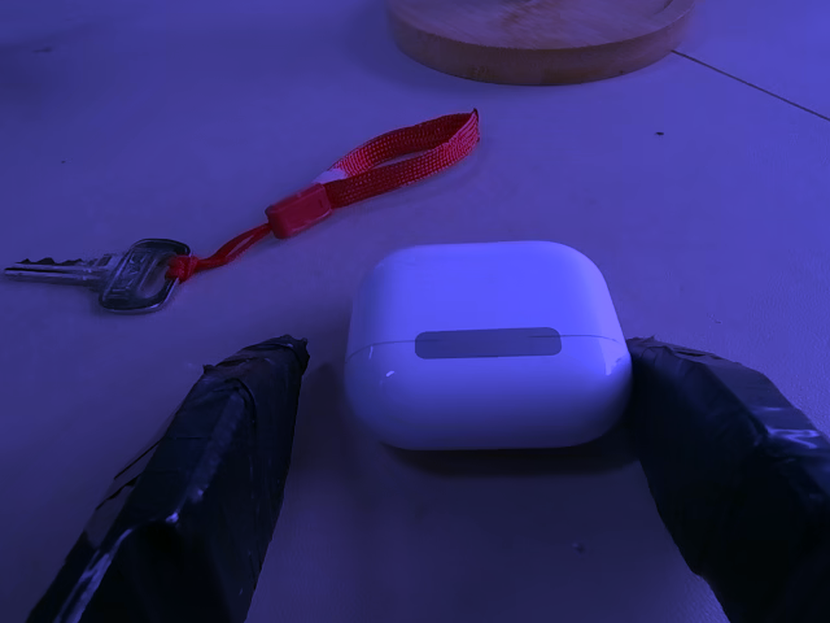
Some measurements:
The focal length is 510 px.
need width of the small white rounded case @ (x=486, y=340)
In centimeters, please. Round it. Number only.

5

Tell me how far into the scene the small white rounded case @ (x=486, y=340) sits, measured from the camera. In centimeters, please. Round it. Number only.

9

